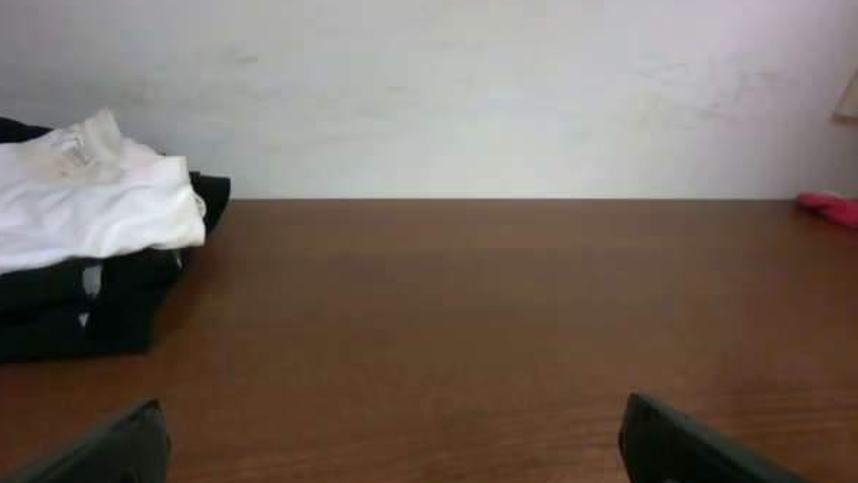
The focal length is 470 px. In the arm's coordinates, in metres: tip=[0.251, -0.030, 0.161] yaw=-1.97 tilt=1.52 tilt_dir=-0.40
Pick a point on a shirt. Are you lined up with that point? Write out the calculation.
Shirt: at (52, 211)
Spot straight below the gripper: below the picture
Offset right in the picture ≈ -0.256 m
Offset up in the picture ≈ 0.255 m
Picture right, in the arm's axes = (cos(yaw), sin(yaw)) = (cos(-1.97), sin(-1.97)) = (-0.389, -0.921)
Picture up, in the arm's axes = (-sin(yaw), cos(yaw)) = (0.921, -0.389)
Move = offset right · picture right + offset up · picture up = -0.256 · (-0.389, -0.921) + 0.255 · (0.921, -0.389) = (0.334, 0.137) m
Target = tip + move = (0.251, -0.030) + (0.334, 0.137) = (0.585, 0.107) m
Distance to move = √(0.334² + 0.137²) = 0.361 m
Lined up (within 0.02 m)? 0.361 ≥ 0.02, so no
